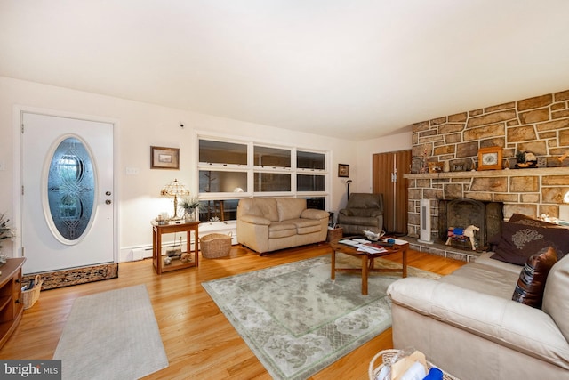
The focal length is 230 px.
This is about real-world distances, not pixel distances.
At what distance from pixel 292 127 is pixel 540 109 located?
388cm

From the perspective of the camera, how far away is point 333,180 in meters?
5.94

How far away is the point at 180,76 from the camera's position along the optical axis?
104 inches

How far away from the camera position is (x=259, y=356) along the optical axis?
155 centimetres

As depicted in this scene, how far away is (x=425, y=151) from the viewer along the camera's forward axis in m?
4.57

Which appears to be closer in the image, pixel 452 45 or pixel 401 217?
pixel 452 45

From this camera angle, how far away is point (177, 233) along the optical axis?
12.6ft

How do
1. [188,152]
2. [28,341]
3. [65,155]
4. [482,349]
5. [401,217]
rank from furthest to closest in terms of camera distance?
[401,217], [188,152], [65,155], [28,341], [482,349]

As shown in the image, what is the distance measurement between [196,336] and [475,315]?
1770 millimetres

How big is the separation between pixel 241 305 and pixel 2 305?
1752 mm

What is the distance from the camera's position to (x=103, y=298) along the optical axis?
2309 mm

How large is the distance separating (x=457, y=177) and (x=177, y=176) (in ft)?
15.8

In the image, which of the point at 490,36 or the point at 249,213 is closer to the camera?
the point at 490,36

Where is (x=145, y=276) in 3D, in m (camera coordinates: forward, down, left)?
(2.88, 1.07, 1.73)

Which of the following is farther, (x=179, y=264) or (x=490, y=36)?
(x=179, y=264)

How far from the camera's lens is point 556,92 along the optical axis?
3.21 metres

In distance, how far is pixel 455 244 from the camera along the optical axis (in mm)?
4004

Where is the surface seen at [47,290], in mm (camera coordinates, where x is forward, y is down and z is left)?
(2488, 1080, 2547)

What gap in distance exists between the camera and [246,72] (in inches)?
100

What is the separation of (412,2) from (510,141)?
3.40 meters

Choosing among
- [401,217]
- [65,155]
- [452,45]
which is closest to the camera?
[452,45]

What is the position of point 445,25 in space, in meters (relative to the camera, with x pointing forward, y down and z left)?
(1.80, -1.28, -1.26)

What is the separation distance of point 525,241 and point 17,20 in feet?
15.4
